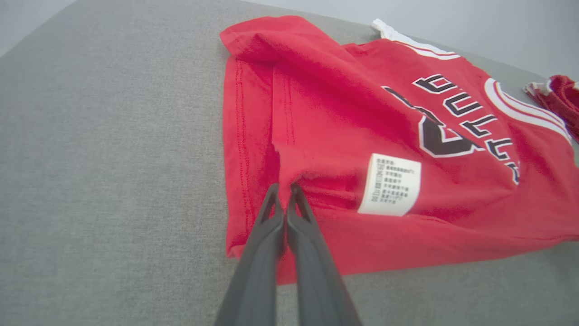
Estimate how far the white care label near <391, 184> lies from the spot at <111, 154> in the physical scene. ~7.3 in
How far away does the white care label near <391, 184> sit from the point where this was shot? ~4.1 in
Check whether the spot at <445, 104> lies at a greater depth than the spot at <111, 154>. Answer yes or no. yes
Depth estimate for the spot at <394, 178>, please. ~4.1 in
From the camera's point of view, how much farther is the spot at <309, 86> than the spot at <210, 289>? ~3.4 in
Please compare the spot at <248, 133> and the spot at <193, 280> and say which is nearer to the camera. the spot at <193, 280>
